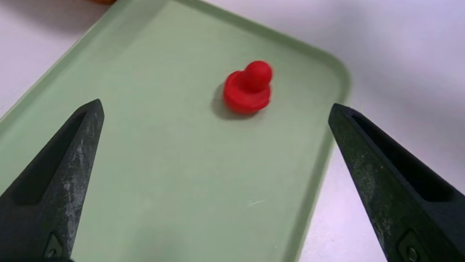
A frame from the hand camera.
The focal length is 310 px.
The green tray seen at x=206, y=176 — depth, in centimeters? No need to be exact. 26 centimeters.
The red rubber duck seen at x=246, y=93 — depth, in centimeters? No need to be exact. 28 centimeters.
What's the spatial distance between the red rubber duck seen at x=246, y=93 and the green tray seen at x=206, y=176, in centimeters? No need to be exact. 8 centimeters.
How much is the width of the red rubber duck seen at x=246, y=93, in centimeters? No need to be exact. 4 centimeters.
